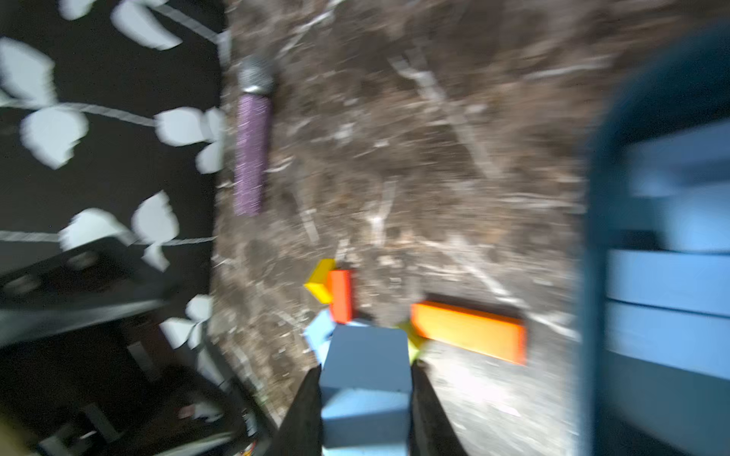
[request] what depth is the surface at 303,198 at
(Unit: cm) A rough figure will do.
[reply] ~38cm.
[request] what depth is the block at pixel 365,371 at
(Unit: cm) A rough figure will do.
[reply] ~9cm.
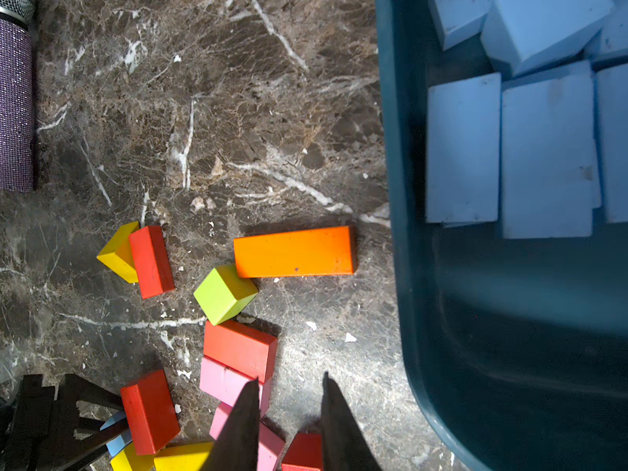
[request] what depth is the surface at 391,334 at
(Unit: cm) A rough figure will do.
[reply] ~18cm.
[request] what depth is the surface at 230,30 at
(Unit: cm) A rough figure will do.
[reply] ~21cm.
